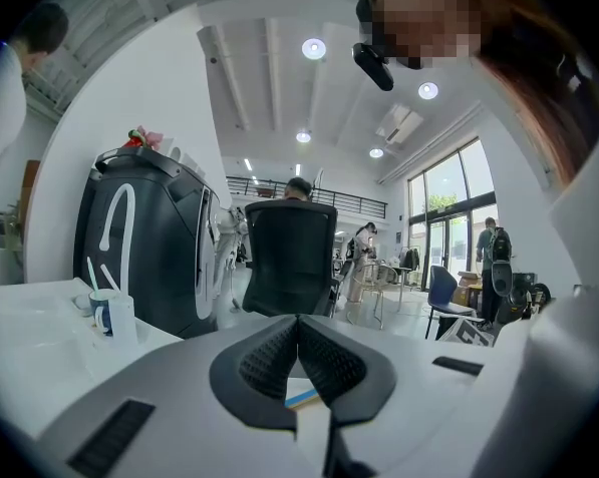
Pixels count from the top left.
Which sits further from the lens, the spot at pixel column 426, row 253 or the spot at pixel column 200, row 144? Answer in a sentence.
Between the spot at pixel column 200, row 144 and the spot at pixel column 426, row 253, the object deeper in the scene is the spot at pixel column 426, row 253.
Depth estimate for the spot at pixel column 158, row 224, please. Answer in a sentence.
In this image, the depth of the spot at pixel column 158, row 224 is roughly 0.48 metres.
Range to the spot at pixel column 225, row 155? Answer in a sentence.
In this image, the depth of the spot at pixel column 225, row 155 is roughly 5.82 metres.
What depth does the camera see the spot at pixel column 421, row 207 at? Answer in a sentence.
Measured from the camera, the spot at pixel column 421, row 207 is 5.15 metres away.
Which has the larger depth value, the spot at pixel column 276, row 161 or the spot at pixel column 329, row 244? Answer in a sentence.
For the spot at pixel column 276, row 161 versus the spot at pixel column 329, row 244, the deeper object is the spot at pixel column 276, row 161.
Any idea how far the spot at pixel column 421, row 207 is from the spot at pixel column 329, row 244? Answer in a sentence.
Between the spot at pixel column 421, row 207 and the spot at pixel column 329, row 244, the distance is 6.67 metres.
